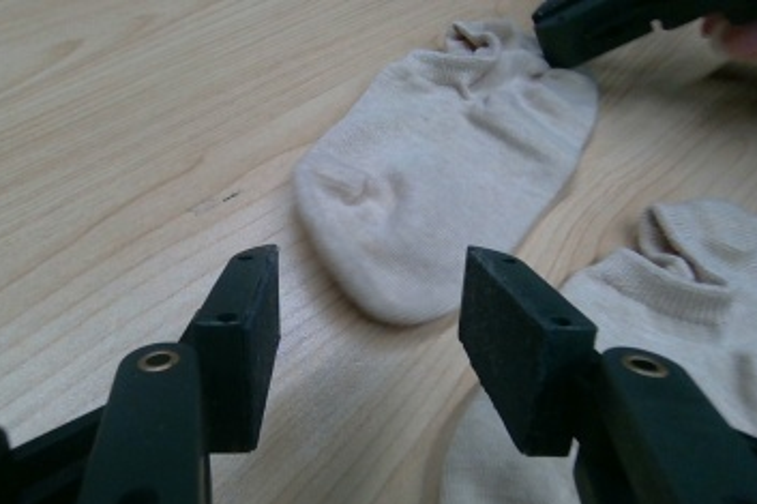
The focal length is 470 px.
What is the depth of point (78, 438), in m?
0.064
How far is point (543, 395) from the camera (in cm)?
7.2
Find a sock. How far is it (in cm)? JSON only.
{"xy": [432, 176], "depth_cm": 16.0}
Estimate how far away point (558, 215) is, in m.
0.164
